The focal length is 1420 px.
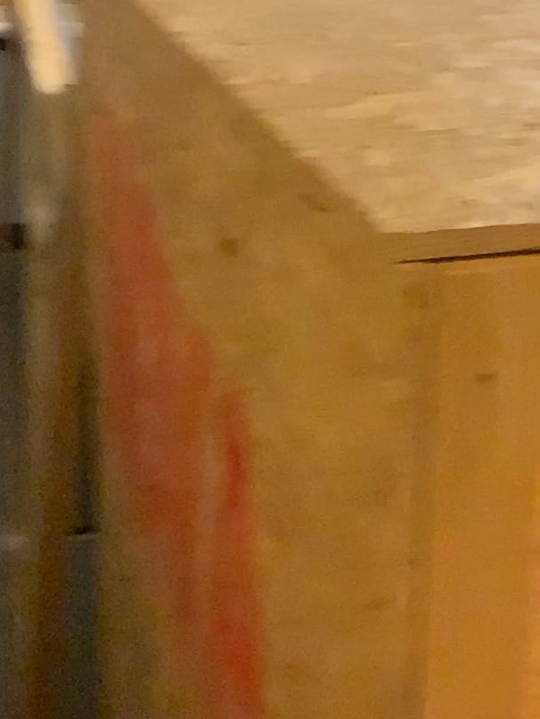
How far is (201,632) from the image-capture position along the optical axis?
111cm

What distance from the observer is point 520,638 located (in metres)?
0.71

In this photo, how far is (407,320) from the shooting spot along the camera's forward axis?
616 millimetres

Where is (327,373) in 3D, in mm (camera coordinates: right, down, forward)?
(29, 7, 699)

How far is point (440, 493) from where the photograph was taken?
2.11 ft

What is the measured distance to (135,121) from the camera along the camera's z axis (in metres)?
1.17

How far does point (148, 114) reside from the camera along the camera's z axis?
1.11 metres

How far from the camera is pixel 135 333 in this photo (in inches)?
50.1

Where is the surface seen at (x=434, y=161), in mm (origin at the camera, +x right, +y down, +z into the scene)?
(83, -100, 712)

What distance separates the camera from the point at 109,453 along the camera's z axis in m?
1.51

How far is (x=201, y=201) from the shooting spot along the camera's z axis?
938 millimetres
